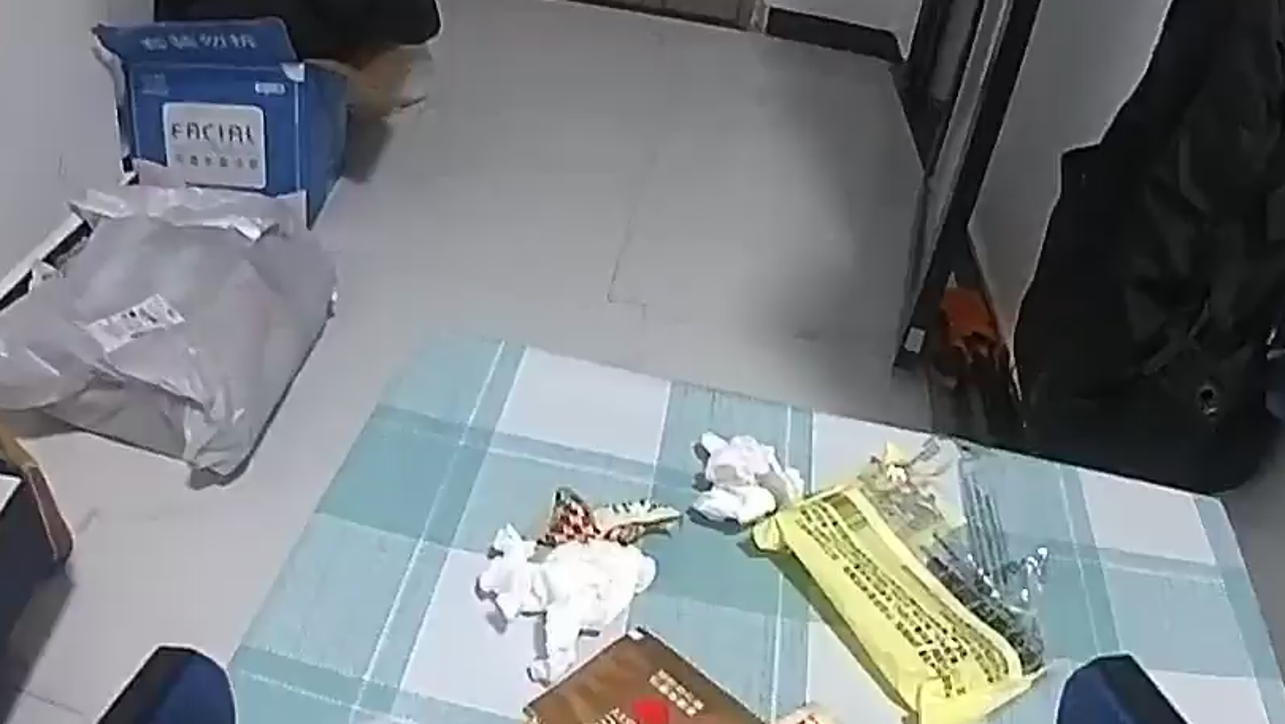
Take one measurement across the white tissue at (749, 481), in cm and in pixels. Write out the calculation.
Actual span ≈ 4.1 cm
Edges: (704, 478), (803, 485)
Apparent span = √((803 − 704)² + (485 − 478)²) = 99 px
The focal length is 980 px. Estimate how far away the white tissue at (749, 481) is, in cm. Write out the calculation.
Distance = focal length × actual span ÷ apparent span = 980 × 4.1 ÷ 99 = 40.6 cm
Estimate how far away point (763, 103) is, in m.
1.953
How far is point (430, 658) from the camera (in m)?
0.331
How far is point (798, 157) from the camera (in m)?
1.753
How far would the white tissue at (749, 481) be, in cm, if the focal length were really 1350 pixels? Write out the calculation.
Distance = focal length × actual span ÷ apparent span = 1350 × 4.1 ÷ 99 = 55.9 cm
